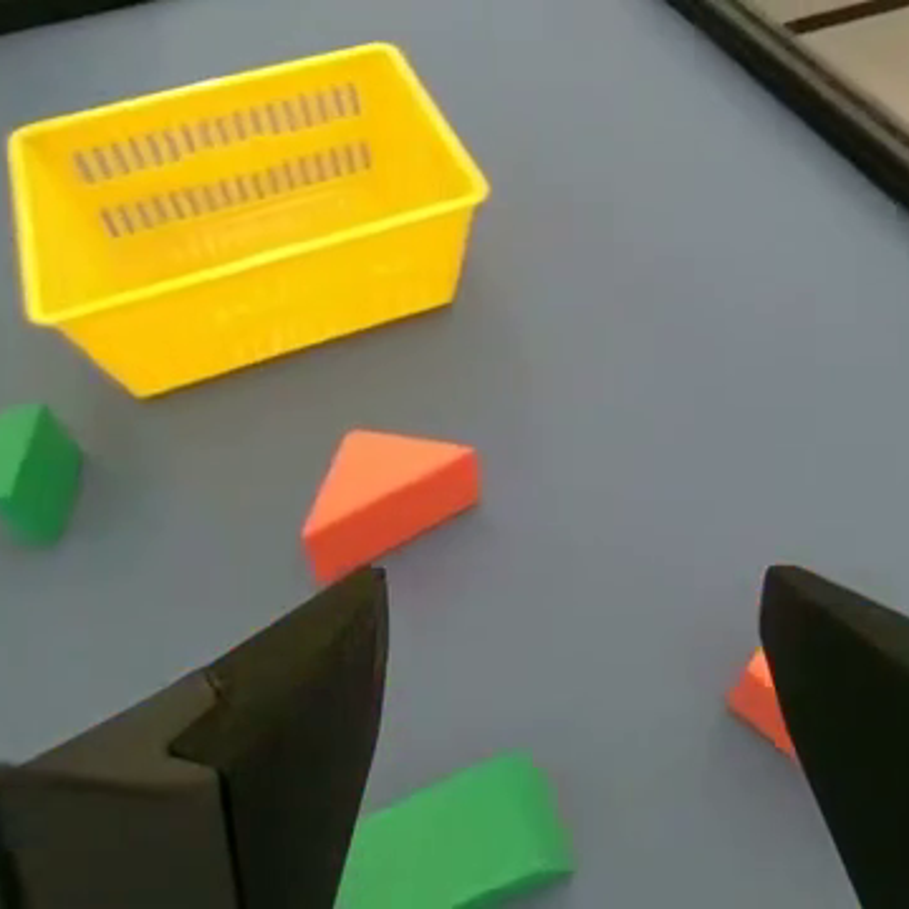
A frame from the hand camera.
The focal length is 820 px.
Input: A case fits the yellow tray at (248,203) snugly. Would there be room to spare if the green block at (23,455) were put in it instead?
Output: Yes.
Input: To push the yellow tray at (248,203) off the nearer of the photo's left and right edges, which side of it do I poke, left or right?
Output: Right.
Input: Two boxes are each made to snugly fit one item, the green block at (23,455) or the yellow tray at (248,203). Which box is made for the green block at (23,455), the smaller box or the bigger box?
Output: The smaller box.
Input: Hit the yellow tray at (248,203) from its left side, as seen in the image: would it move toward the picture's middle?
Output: Yes.
